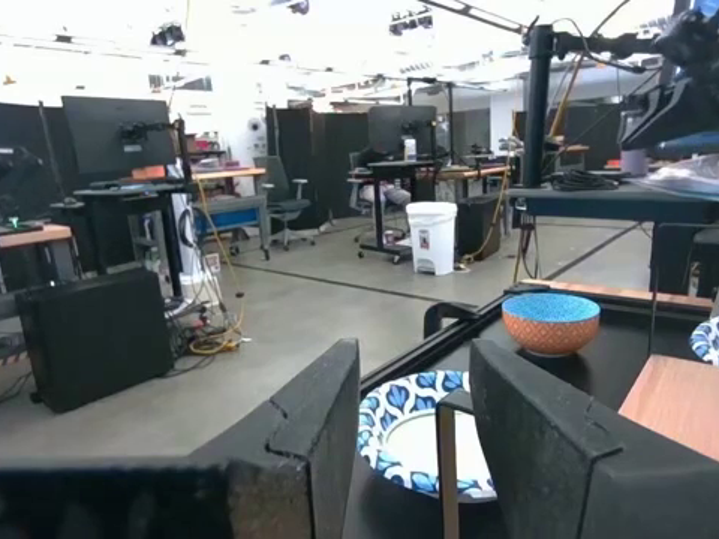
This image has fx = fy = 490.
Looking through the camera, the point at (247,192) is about 489.5 centimeters away.
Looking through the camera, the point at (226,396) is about 228.9 centimeters away.
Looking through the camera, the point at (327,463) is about 6.8 centimeters away.
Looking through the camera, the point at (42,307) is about 205.6 centimeters away.
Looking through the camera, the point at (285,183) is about 513.2 centimeters away.
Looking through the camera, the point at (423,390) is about 47.7 centimeters away.
